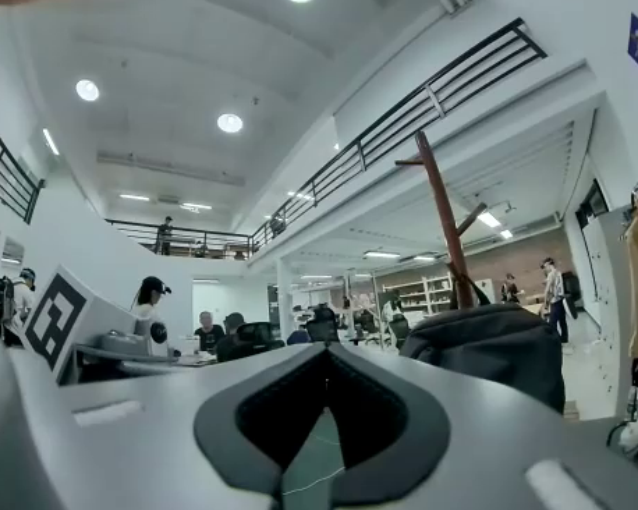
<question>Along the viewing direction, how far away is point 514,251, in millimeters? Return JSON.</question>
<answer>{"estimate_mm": 4731}</answer>
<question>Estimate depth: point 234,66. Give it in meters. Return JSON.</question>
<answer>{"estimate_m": 3.486}</answer>
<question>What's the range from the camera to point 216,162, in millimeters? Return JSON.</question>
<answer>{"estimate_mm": 6414}</answer>
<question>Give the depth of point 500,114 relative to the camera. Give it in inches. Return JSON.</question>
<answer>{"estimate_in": 49.5}</answer>
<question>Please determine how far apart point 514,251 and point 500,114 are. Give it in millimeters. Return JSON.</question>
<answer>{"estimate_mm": 5515}</answer>
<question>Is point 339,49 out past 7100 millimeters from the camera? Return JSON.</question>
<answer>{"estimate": false}</answer>
